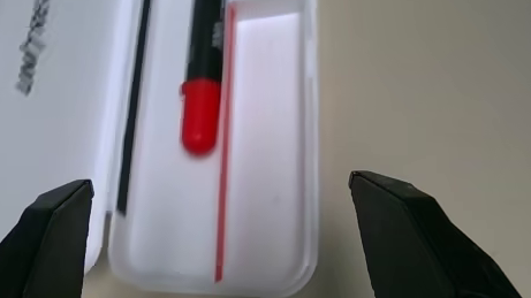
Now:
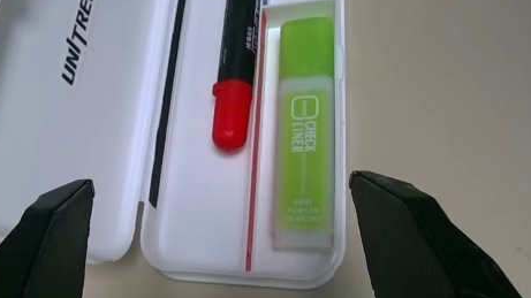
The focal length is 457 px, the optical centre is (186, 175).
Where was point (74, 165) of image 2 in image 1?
[37, 176]
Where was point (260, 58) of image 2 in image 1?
[229, 54]
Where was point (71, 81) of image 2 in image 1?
[28, 90]
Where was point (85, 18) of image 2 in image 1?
[41, 22]
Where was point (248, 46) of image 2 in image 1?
[214, 44]
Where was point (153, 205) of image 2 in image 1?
[122, 215]
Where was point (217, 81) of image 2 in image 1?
[184, 80]
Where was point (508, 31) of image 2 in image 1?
[488, 16]
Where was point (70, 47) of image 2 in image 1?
[25, 55]
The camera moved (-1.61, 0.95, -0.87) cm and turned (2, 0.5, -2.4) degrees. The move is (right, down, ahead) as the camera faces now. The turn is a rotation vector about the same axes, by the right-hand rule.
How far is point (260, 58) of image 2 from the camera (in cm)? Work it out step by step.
In image 1: (229, 54)
Lens distortion: small
With the camera's turn undone = (229, 54) rotated by (-2, -0.5, 2.4) degrees = (229, 73)
Parallax in x = 229 - 260 = -31 px
Pixels from centre = 229 - 186 = 43 px
Depth = (focal length · move right - pixels from centre · move ahead) / parallax = (457 · (-1.61) - 43 · (-0.87)) / (-31) = (-735.77 - (-37.41)) / (-31) = -698.36 / (-31) = 22.5 cm
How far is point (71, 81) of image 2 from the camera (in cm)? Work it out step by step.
In image 1: (28, 90)
Lens distortion: small
With the camera's turn undone = (28, 90) rotated by (-2, -0.5, 2.4) degrees = (28, 100)
Parallax in x = 28 - 71 = -43 px
Pixels from centre = 28 - 186 = -158 px
Depth = (focal length · move right - pixels from centre · move ahead) / parallax = (457 · (-1.61) - (-158) · (-0.87)) / (-43) = (-735.77 - 137.46) / (-43) = -873.23 / (-43) = 20.3 cm
